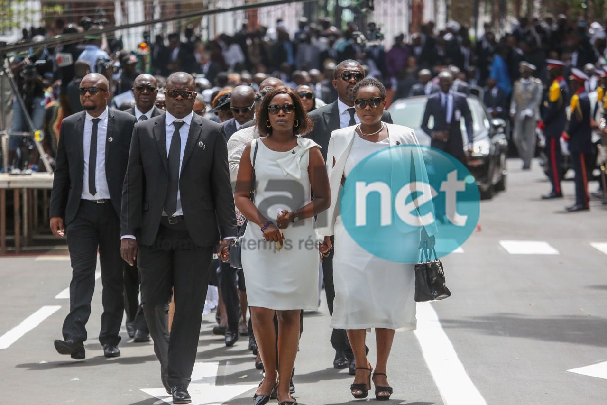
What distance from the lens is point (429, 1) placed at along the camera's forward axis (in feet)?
221

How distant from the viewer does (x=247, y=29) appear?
57812 millimetres

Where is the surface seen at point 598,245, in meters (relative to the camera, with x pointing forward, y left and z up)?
(27.86, -4.04, -0.59)

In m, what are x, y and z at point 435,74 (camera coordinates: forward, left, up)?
(51.16, -3.31, 3.23)

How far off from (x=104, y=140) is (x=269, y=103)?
11.4 ft

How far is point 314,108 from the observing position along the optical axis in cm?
2012

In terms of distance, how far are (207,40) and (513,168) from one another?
10.3m

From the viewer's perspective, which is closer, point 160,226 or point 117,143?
point 160,226

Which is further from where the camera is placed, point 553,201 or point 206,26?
point 206,26

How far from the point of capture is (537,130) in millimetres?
48969

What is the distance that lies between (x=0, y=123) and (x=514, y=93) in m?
21.0

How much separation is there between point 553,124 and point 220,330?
19.8 meters

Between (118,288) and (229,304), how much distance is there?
44.4 inches

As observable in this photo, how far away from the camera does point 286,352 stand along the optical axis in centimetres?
1259

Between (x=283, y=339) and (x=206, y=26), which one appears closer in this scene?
(x=283, y=339)

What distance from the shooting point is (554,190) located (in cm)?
3816

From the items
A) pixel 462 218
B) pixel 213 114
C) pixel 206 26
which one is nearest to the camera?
pixel 213 114

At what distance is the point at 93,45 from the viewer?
32656 mm

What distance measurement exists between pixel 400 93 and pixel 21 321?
31481 mm

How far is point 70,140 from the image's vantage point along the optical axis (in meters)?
16.2

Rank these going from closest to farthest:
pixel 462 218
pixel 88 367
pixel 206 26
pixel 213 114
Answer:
pixel 88 367
pixel 213 114
pixel 462 218
pixel 206 26

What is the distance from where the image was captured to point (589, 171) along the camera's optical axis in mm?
37906

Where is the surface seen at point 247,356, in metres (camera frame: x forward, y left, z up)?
(16.09, 0.44, -1.22)
